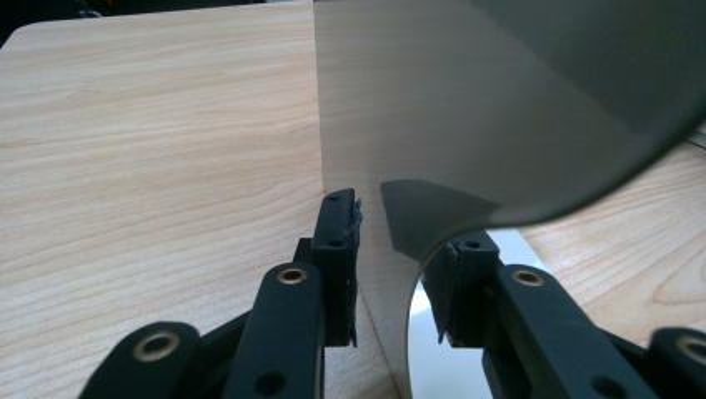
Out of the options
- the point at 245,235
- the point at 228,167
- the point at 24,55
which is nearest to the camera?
the point at 245,235

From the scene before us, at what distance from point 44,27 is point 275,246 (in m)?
0.38

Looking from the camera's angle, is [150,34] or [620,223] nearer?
[620,223]

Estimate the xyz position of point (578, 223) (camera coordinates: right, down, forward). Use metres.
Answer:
(0.117, 0.012, 0.187)

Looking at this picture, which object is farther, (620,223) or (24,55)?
(24,55)

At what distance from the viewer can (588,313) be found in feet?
0.49

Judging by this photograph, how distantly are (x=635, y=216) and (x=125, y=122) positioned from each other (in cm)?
31.5

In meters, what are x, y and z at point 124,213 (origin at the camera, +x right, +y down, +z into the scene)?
(-0.117, 0.007, 0.184)

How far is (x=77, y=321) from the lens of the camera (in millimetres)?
142

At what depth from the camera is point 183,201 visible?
191 millimetres

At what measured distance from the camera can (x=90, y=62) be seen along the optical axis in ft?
1.00

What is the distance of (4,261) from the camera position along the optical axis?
0.527ft

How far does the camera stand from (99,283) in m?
0.15

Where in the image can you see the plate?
(500, 107)

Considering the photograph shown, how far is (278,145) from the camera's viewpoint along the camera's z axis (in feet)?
0.75

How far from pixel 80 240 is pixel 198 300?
7.2cm

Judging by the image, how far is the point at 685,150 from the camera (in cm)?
23.8

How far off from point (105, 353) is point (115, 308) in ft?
0.06
